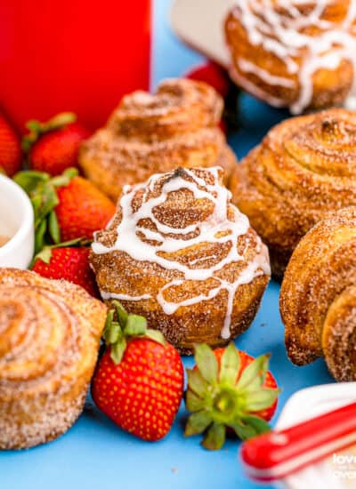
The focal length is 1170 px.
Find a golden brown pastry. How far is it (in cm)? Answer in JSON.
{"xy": [182, 258], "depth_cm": 48.0}
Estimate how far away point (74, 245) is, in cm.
52.9
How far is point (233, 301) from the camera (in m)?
0.48
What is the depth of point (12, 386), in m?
0.42
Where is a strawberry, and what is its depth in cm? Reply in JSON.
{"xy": [138, 377], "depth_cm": 43.9}
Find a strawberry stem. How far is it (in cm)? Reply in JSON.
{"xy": [226, 396], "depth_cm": 43.4}
